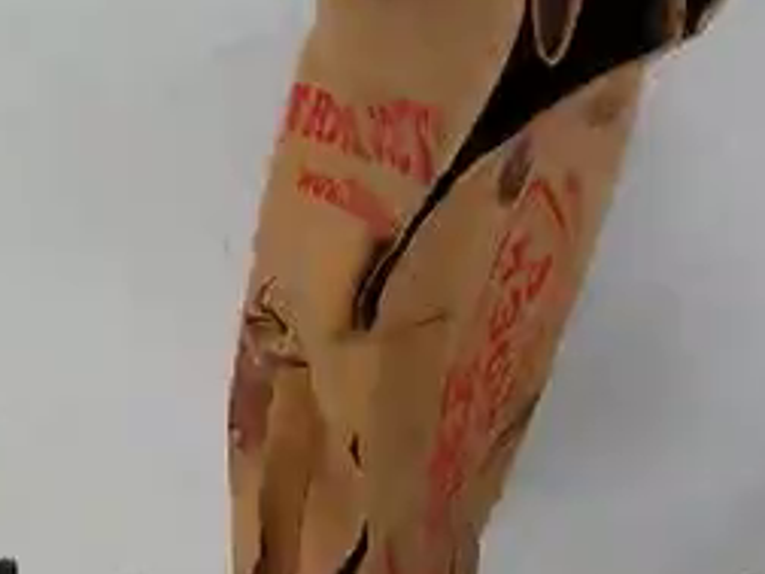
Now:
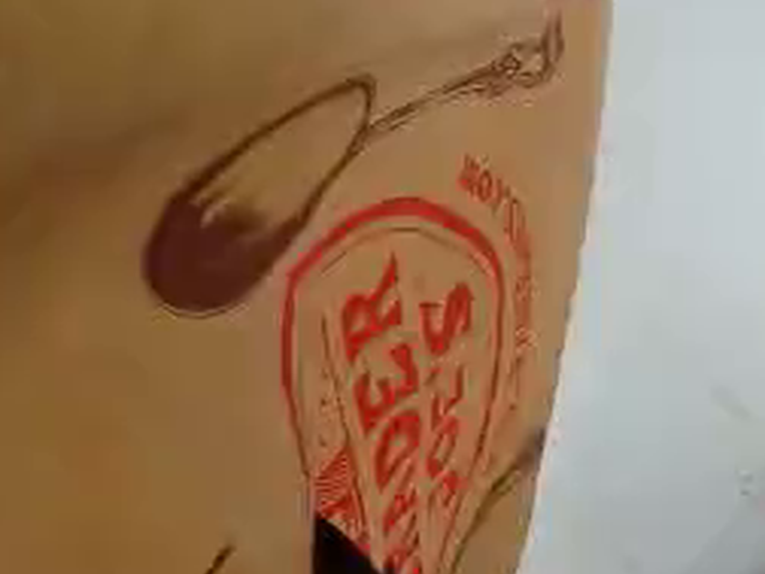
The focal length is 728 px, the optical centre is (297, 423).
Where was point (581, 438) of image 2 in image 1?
[714, 414]
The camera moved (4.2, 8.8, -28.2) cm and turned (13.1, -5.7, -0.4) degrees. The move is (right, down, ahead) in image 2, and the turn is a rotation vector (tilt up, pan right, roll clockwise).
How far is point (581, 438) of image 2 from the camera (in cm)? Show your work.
Same point in image 1: (714, 414)
Lens distortion: small
Without the rotation = (714, 414) rotated by (-13.1, 5.7, 0.4) degrees = (828, 592)
Shift in x = 828 − 581 = 247 px
Pixels from centre = 828 − 297 = 531 px
Depth = (focal length × move right − pixels from centre × move ahead) ÷ shift = (728 × 4.2 − 531 × (-28.2)) ÷ 247 = (3057.6 − (-14974.2)) ÷ 247 = 18031.8 ÷ 247 = 73.0 cm
